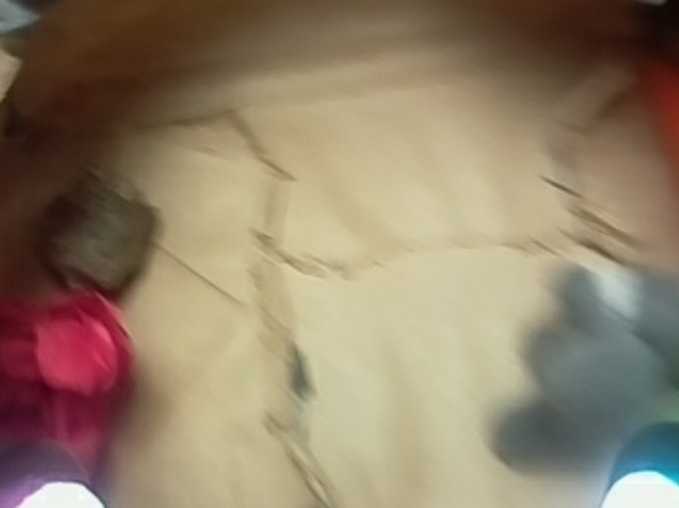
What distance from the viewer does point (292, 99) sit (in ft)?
0.781

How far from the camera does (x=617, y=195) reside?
0.223 meters

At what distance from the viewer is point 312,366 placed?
205 mm

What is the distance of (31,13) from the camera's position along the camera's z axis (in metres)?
0.146

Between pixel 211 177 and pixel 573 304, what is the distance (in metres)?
0.125

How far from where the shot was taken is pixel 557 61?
0.241m

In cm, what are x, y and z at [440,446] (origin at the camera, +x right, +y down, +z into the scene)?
(3.0, 5.7, 19.5)

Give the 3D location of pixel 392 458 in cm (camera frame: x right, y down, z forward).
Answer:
(1.6, 6.0, 19.4)

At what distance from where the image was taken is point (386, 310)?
8.30 inches

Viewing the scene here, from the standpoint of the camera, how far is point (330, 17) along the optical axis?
0.773 feet

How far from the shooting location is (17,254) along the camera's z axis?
21.2 cm

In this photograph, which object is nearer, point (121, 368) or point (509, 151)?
point (121, 368)

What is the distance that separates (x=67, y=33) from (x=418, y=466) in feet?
0.556

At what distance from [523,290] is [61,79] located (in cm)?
16.8

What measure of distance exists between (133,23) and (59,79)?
0.105 ft

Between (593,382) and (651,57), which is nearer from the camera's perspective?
(593,382)

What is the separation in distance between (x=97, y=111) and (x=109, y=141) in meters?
0.012

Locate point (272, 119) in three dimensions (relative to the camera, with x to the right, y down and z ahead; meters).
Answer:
(-0.024, -0.048, 0.236)

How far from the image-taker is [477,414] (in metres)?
0.198

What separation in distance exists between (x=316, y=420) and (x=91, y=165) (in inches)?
4.60

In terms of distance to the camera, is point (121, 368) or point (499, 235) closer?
point (121, 368)
